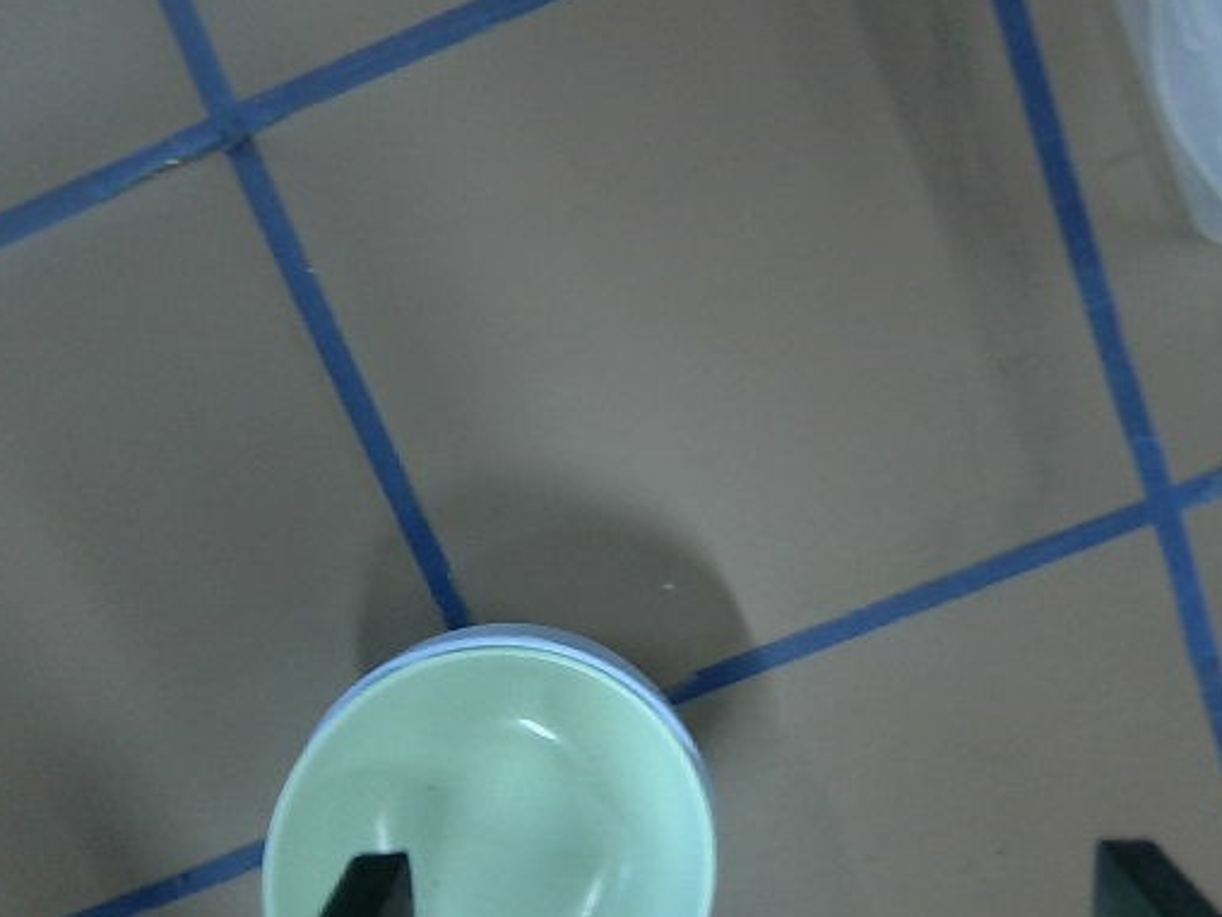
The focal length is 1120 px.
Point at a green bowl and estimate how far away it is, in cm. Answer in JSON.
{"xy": [494, 870], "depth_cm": 40.1}
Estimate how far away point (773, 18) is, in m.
0.356
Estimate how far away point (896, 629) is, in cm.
40.6
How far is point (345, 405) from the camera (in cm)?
38.4
